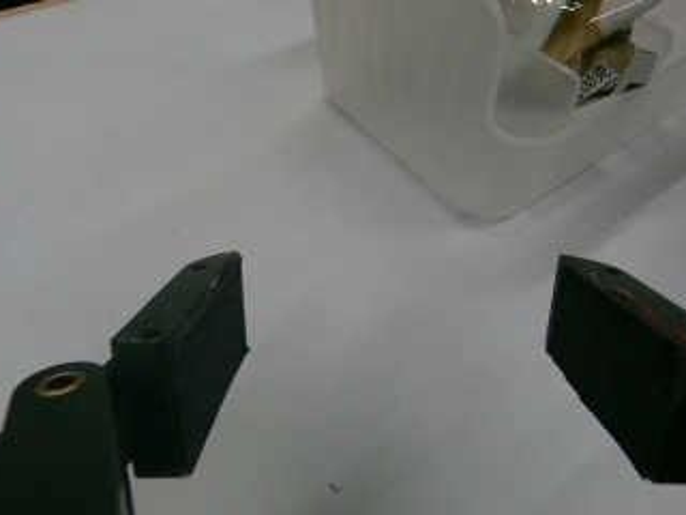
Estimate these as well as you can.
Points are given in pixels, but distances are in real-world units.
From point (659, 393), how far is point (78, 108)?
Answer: 283mm
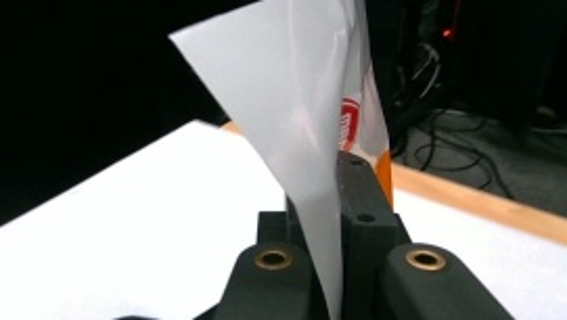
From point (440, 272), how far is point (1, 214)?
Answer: 1002mm
